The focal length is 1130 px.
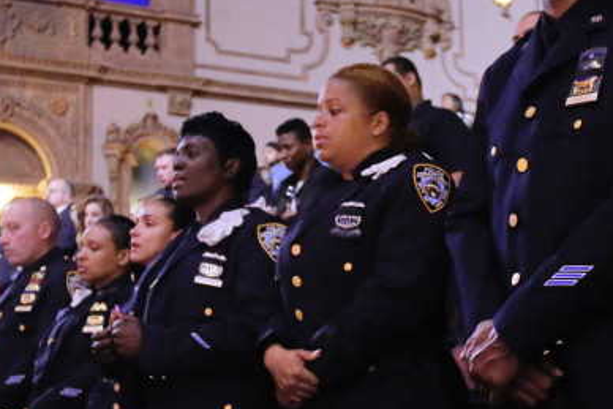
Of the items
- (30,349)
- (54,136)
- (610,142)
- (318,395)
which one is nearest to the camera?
(610,142)

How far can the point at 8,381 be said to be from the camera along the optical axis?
3.66 meters

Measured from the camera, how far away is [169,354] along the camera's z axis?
2629 millimetres

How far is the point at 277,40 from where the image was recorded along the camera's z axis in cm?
1259

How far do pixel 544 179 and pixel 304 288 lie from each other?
0.76 meters

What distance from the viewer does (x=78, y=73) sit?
11364 millimetres

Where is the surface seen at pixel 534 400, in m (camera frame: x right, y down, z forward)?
(0.35, 0.30, 1.70)

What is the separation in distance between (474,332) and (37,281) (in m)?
2.40

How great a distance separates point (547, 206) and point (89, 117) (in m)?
10.1

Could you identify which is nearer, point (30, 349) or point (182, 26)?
point (30, 349)

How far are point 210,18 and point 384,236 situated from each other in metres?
10.2

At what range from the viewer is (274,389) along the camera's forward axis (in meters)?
2.62

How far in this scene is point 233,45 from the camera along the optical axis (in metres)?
12.3

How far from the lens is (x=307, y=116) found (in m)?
12.4

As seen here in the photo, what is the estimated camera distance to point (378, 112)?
2.56 metres

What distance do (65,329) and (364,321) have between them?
1.54 m

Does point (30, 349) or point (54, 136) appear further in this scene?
point (54, 136)

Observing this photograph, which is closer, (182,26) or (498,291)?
(498,291)

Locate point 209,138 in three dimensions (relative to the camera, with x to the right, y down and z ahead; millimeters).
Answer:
(-256, -174, 2965)

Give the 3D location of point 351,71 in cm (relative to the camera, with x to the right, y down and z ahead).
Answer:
(10, -30, 259)

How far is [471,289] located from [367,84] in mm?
774

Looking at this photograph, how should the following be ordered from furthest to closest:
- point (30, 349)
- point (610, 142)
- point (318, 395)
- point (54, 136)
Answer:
point (54, 136) → point (30, 349) → point (318, 395) → point (610, 142)

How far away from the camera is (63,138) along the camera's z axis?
37.2 feet
